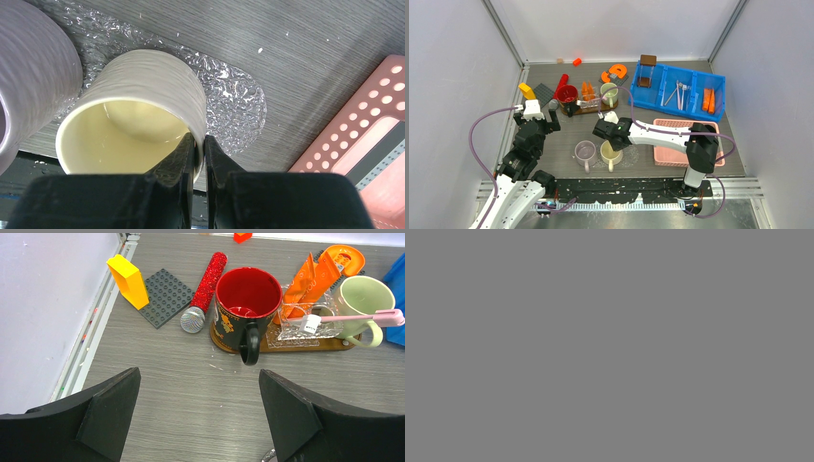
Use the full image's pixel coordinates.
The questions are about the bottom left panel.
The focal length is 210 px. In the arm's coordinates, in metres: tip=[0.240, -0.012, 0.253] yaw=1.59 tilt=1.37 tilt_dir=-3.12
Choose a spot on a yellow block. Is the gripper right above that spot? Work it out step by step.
Yellow block: at (128, 281)
Where the gripper would land: (201, 424)
Offset right in the picture ≈ -0.137 m
Offset up in the picture ≈ 0.243 m
Picture right, in the arm's axes = (cos(yaw), sin(yaw)) = (cos(1.59), sin(1.59)) = (-0.019, 1.000)
Picture up, in the arm's axes = (-sin(yaw), cos(yaw)) = (-1.000, -0.019)
Move = offset right · picture right + offset up · picture up = -0.137 · (-0.019, 1.000) + 0.243 · (-1.000, -0.019) = (-0.240, -0.142) m
Target = tip + move = (0.240, -0.012) + (-0.240, -0.142) = (0.000, -0.154) m
Length of the move = √((-0.240)² + (-0.142)²) = 0.279 m
Lined up (within 0.02 m)? 0.279 ≥ 0.02, so no
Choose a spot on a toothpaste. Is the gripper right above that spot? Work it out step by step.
Toothpaste: at (305, 281)
Where the gripper would land: (201, 424)
Offset right in the picture ≈ 0.157 m
Offset up in the picture ≈ 0.179 m
Picture right, in the arm's axes = (cos(yaw), sin(yaw)) = (cos(1.59), sin(1.59)) = (-0.019, 1.000)
Picture up, in the arm's axes = (-sin(yaw), cos(yaw)) = (-1.000, -0.019)
Move = offset right · picture right + offset up · picture up = 0.157 · (-0.019, 1.000) + 0.179 · (-1.000, -0.019) = (-0.182, 0.154) m
Target = tip + move = (0.240, -0.012) + (-0.182, 0.154) = (0.058, 0.142) m
Length of the move = √((-0.182)² + 0.154²) = 0.238 m
Lined up (within 0.02 m)? 0.238 ≥ 0.02, so no
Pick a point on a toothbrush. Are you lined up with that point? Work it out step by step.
Toothbrush: at (353, 317)
Where the gripper would land: (201, 424)
Offset right in the picture ≈ 0.224 m
Offset up in the picture ≈ 0.126 m
Picture right, in the arm's axes = (cos(yaw), sin(yaw)) = (cos(1.59), sin(1.59)) = (-0.019, 1.000)
Picture up, in the arm's axes = (-sin(yaw), cos(yaw)) = (-1.000, -0.019)
Move = offset right · picture right + offset up · picture up = 0.224 · (-0.019, 1.000) + 0.126 · (-1.000, -0.019) = (-0.130, 0.222) m
Target = tip + move = (0.240, -0.012) + (-0.130, 0.222) = (0.110, 0.210) m
Length of the move = √((-0.130)² + 0.222²) = 0.257 m
Lined up (within 0.02 m)? 0.257 ≥ 0.02, so no
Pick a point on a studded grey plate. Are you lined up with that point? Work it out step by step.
Studded grey plate: at (166, 296)
Where the gripper would land: (201, 424)
Offset right in the picture ≈ -0.082 m
Offset up in the picture ≈ 0.282 m
Picture right, in the arm's axes = (cos(yaw), sin(yaw)) = (cos(1.59), sin(1.59)) = (-0.019, 1.000)
Picture up, in the arm's axes = (-sin(yaw), cos(yaw)) = (-1.000, -0.019)
Move = offset right · picture right + offset up · picture up = -0.082 · (-0.019, 1.000) + 0.282 · (-1.000, -0.019) = (-0.280, -0.087) m
Target = tip + move = (0.240, -0.012) + (-0.280, -0.087) = (-0.040, -0.099) m
Length of the move = √((-0.280)² + (-0.087)²) = 0.293 m
Lined up (within 0.02 m)? 0.293 ≥ 0.02, so no
